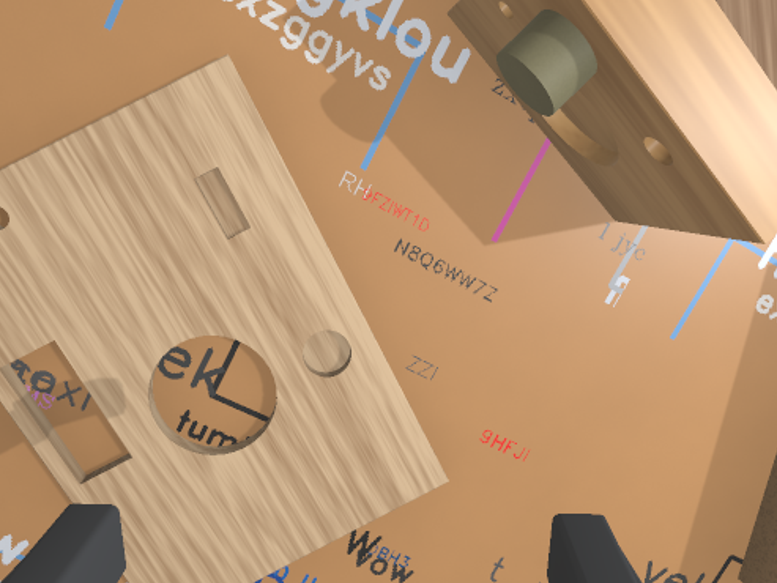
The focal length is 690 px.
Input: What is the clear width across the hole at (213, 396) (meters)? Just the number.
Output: 0.051
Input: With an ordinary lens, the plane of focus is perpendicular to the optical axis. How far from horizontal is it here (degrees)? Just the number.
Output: 12
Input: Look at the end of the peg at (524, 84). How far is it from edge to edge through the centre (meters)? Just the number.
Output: 0.024
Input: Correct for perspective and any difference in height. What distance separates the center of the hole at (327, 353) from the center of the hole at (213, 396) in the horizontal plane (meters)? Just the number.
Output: 0.049
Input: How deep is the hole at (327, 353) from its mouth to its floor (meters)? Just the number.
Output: 0.007
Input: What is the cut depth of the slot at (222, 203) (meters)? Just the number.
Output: 0.004
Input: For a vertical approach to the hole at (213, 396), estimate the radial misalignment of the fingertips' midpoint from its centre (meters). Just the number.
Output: 0.048
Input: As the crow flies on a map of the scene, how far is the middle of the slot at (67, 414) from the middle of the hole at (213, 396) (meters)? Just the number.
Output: 0.057
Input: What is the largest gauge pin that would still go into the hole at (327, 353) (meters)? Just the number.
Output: 0.020
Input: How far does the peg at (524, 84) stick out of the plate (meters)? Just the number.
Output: 0.017
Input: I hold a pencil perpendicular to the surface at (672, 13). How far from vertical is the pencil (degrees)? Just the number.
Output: 0
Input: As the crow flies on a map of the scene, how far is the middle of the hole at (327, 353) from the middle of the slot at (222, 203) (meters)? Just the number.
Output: 0.071
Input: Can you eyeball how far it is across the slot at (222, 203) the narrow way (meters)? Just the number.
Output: 0.010
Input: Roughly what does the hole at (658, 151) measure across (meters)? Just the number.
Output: 0.011
